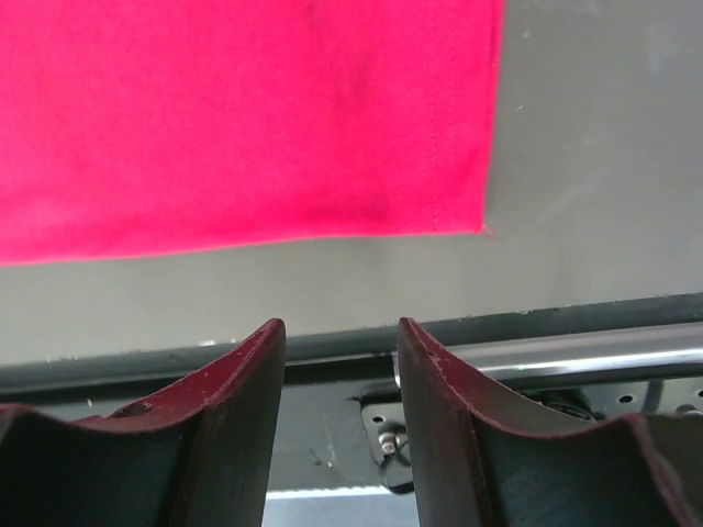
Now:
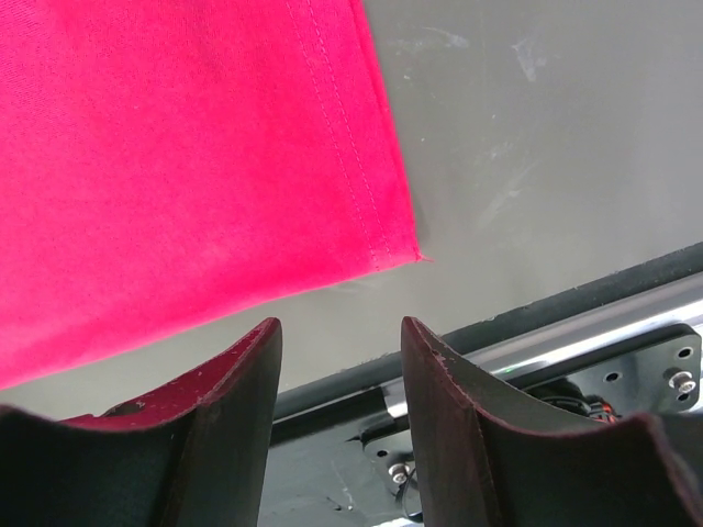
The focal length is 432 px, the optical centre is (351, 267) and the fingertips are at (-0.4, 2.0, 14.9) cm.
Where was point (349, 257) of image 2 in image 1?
[410, 212]
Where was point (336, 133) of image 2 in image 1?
[436, 77]
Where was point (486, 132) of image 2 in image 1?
[586, 115]
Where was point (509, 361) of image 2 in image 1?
[524, 360]
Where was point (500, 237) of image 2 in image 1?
[563, 230]
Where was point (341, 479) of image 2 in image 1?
[329, 435]
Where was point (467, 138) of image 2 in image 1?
[565, 117]
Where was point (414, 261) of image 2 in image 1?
[474, 233]
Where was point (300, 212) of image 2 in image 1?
[372, 153]
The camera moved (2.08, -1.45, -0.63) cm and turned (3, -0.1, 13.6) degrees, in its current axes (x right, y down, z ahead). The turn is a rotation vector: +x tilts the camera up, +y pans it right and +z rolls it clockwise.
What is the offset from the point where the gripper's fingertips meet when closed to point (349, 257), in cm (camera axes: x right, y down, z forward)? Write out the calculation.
In image 1: (410, 212)
Lens distortion: small
With the camera's turn undone = (410, 212) rotated by (-3, 0.1, -13.6) degrees = (399, 222)
Shift in x = 399 - 349 = 50 px
Pixels from centre = 399 - 351 = 48 px
Depth = (focal length × move right - pixels from centre × move ahead) / shift = (432 × 2.08 - 48 × (-0.63)) / 50 = (898.56 - (-30.24)) / 50 = 928.8 / 50 = 18.6 cm
Right of the camera = (x - centre x) × depth / focal length = (349 - 351) × 18.6 / 432 = -0.1 cm
Down from the camera = (y - centre y) × depth / focal length = (257 - 267) × 18.6 / 432 = -0.4 cm
Offset = (right, down, depth) - fingertips = (-0.1, -0.4, 18.6) - (-0.4, 2.0, 14.9) = (0.3, -2.4, 3.7) cm
Between the fingers? no
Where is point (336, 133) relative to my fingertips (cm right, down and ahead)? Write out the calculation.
In image 1: (436, 77)
Lens distortion: small
With the camera's turn undone = (436, 77) rotated by (-3, 0.1, -13.6) degrees = (391, 89)
Shift in x = 391 - 336 = 55 px
Pixels from centre = 391 - 351 = 40 px
Depth = (focal length × move right - pixels from centre × move ahead) / shift = (432 × 2.08 - 40 × (-0.63)) / 55 = (898.56 - (-25.2)) / 55 = 923.76 / 55 = 16.8 cm
Right of the camera = (x - centre x) × depth / focal length = (336 - 351) × 16.8 / 432 = -0.6 cm
Down from the camera = (y - centre y) × depth / focal length = (133 - 267) × 16.8 / 432 = -5.2 cm
Offset = (right, down, depth) - fingertips = (-0.6, -5.2, 16.8) - (-0.4, 2.0, 14.9) = (-0.2, -7.2, 1.9) cm
Between the fingers? no
